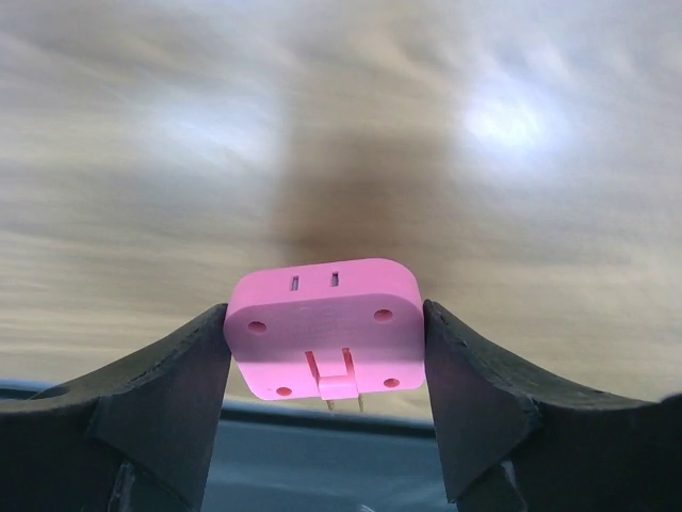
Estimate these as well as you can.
So how far away from us is the spot at (162, 320) in this picture?
A) 9.6 centimetres
B) 20.6 centimetres
C) 4.4 centimetres
D) 44.3 centimetres
Answer: B
How far from the camera would you say the spot at (534, 392) is?
A) 16.9 centimetres
B) 11.1 centimetres
C) 7.2 centimetres
D) 25.9 centimetres
Answer: C
I'm trying to tell which is farther from the camera, the spot at (181, 291) or the spot at (654, 63).
A) the spot at (654, 63)
B) the spot at (181, 291)
Answer: B
is the spot at (201, 62) nearer to camera compared to the spot at (274, 184)
A) Yes
B) No
Answer: A
what depth is the spot at (595, 128) at
A) 14.3 centimetres
B) 23.1 centimetres
Answer: A
Distance between the spot at (274, 184) and the spot at (534, 392) please
A) 12.0 centimetres
B) 20.0 centimetres
Answer: A
